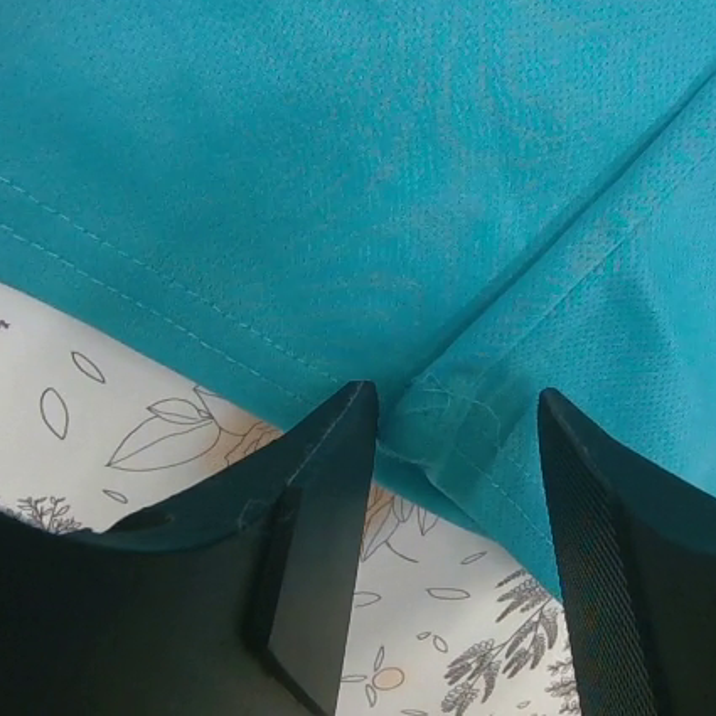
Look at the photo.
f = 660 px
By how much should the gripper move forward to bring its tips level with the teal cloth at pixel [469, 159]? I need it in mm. 31mm
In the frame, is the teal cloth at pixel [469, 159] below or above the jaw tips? above
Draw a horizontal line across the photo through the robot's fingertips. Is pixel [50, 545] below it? yes
